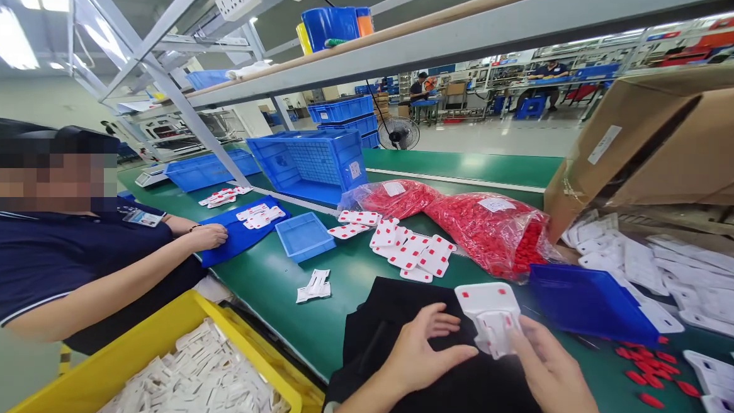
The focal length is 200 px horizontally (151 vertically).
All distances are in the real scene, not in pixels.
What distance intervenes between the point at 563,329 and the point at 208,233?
818mm

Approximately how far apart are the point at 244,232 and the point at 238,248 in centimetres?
8.5

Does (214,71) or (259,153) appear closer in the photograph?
(214,71)

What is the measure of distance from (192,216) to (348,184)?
0.775 meters

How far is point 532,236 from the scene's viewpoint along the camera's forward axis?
511mm

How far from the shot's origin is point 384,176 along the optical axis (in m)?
1.137

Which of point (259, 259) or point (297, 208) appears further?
point (297, 208)

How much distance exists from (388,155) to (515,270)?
51.12 inches

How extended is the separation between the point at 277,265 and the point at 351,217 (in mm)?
292

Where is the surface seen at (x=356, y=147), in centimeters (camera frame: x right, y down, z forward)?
(-4.0, -27.7, 68.4)

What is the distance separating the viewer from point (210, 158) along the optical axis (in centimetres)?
126.7

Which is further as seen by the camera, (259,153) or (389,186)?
(259,153)

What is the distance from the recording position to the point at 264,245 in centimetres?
66.4

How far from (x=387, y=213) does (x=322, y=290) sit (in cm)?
36.6

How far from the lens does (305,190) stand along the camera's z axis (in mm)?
992

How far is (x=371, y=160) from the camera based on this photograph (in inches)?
57.19

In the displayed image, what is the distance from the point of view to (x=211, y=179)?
1232mm

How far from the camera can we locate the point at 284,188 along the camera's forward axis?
3.245 ft

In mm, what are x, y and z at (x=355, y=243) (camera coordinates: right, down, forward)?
(-37, 148, 603)

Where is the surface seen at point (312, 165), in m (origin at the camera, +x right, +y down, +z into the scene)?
(-0.269, -0.266, 0.940)

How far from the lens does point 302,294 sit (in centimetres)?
46.5
